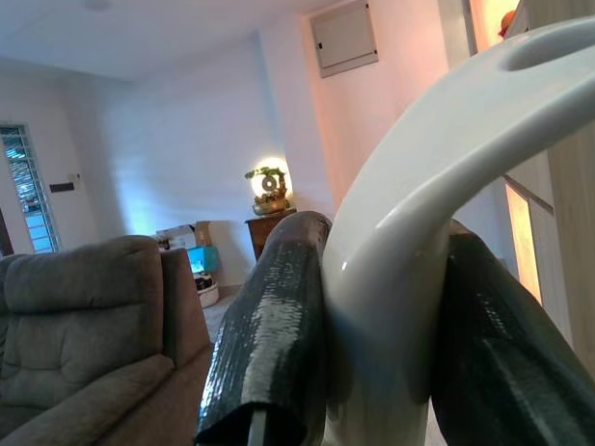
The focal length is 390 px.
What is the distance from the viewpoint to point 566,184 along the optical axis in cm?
87.7

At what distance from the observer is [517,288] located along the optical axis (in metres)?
0.062

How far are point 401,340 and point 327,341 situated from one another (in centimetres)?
1.2

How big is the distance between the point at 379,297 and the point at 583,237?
1.047 m

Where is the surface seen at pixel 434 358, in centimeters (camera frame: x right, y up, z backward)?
(2.3, -2.3, -6.7)

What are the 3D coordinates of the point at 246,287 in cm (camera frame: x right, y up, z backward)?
(-0.8, -1.1, -6.5)

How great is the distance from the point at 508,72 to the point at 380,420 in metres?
0.062

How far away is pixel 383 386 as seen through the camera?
0.066 m

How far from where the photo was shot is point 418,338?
6.3 centimetres

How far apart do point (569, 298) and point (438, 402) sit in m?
1.068

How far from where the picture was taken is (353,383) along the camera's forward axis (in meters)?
0.067

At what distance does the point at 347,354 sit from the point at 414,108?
0.140ft

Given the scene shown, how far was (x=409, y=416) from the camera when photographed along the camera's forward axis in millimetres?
72

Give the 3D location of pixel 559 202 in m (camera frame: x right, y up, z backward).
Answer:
(0.605, 0.047, -0.891)

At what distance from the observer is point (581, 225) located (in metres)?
0.881

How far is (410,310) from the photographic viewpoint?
0.060 m

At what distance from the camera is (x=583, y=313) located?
91.8cm

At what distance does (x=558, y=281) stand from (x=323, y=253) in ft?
4.019
